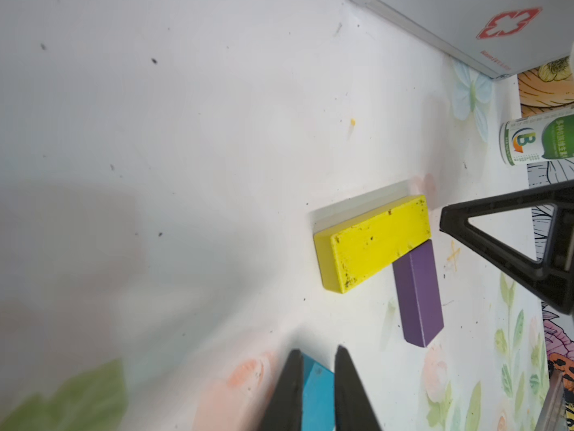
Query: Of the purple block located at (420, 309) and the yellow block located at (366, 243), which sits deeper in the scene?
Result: purple block
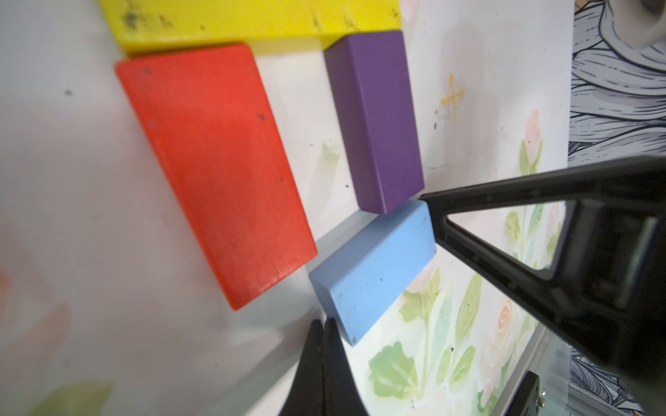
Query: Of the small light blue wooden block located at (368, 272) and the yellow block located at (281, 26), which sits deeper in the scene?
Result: small light blue wooden block
